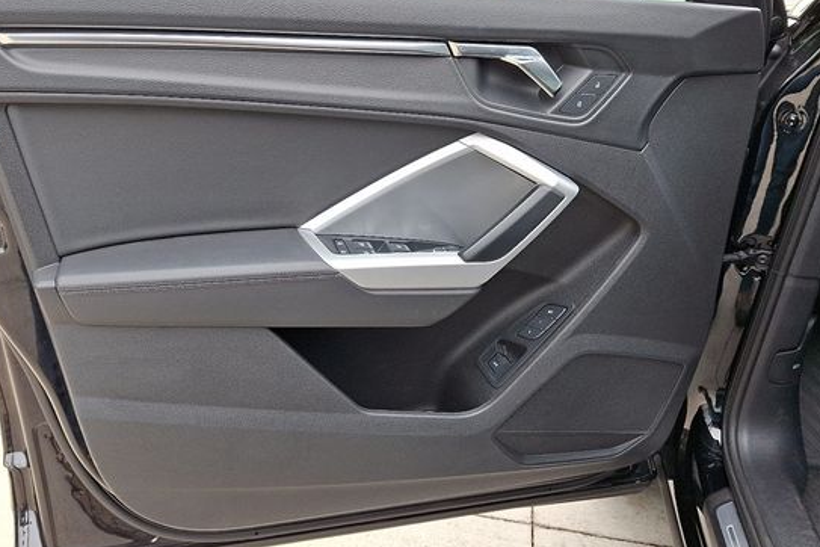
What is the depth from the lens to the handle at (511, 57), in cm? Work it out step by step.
Opposite edges: (449, 43), (561, 89)
Actual span parallel to the image plane ≈ 14.4 cm
Apparent span = √((561 − 449)² + (89 − 43)²) = 121 px
Focal length ≈ 700 px
Depth = focal length × actual span ÷ apparent span = 700 × 14.4 ÷ 121 = 83.3 cm
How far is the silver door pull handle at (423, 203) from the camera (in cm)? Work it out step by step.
Opposite edges: (348, 281), (551, 168)
Actual span parallel to the image plane ≈ 28.5 cm
Apparent span = √((551 − 348)² + (281 − 168)²) = 232 px
Depth = focal length × actual span ÷ apparent span = 700 × 28.5 ÷ 232 = 86.0 cm
